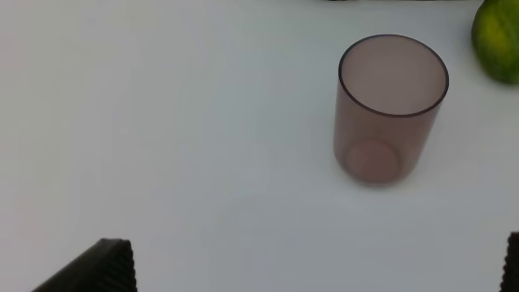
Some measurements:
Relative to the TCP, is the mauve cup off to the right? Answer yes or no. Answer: Yes.
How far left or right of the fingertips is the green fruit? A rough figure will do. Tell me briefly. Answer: 157 millimetres right or so.
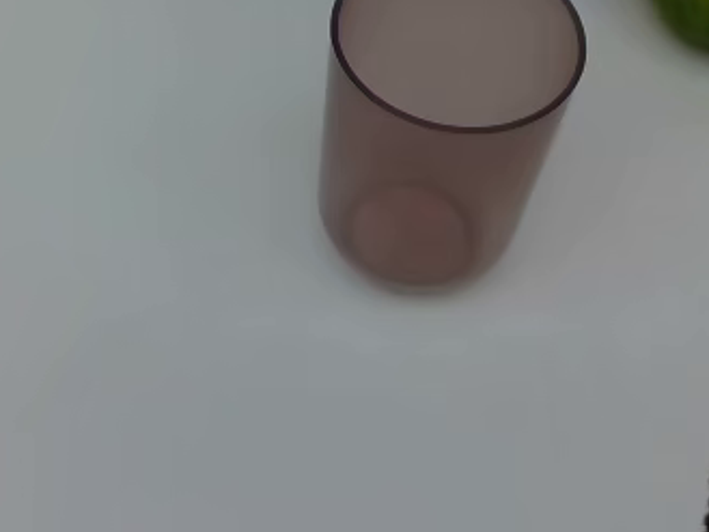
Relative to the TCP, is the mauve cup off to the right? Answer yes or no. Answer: Yes.
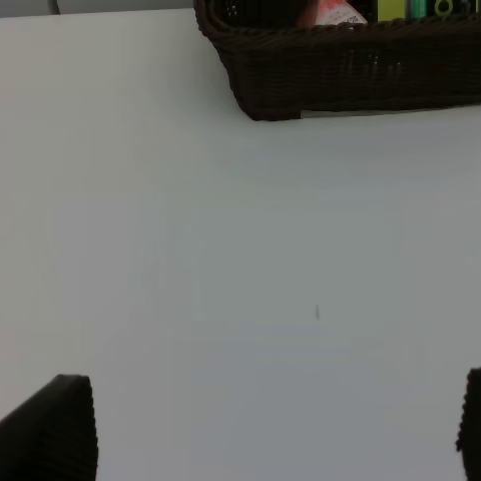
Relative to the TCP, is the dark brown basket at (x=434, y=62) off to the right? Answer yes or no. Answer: Yes.
